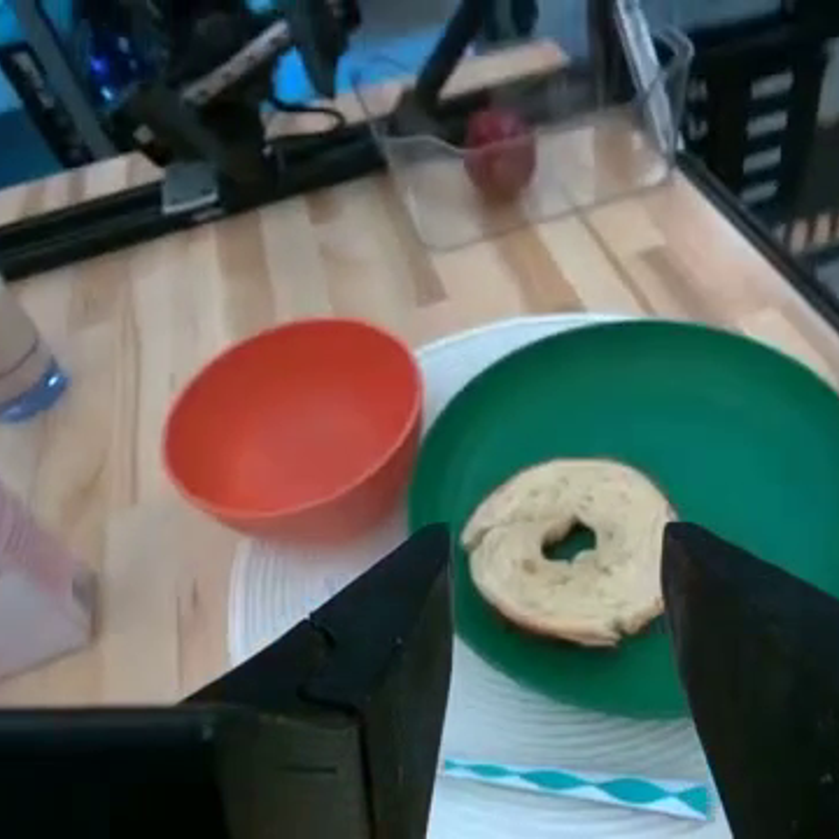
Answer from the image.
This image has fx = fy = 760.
Operator: Give the distance from the end effector fingertips to the bowl located at (292, 422). A rough figure will do. Don't use digits.
Robot: four hundred one millimetres
Operator: Give the distance from the end effector fingertips to the bagel. A rough figure will do. Don't use digits.
Robot: two hundred seventy-four millimetres
Operator: Give the distance from the end effector fingertips to the green plate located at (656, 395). A rough figure will do. Don't use digits.
Robot: three hundred eighty-two millimetres
